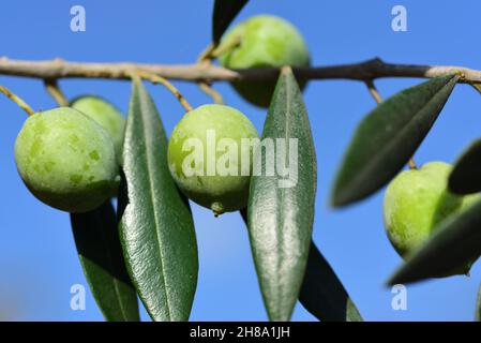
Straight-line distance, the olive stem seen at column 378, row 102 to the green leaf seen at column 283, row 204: 5 centimeters.
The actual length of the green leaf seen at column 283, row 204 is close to 5 centimeters.
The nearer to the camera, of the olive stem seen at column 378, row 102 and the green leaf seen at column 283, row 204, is the green leaf.
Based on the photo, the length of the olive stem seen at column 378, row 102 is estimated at 2 centimeters.
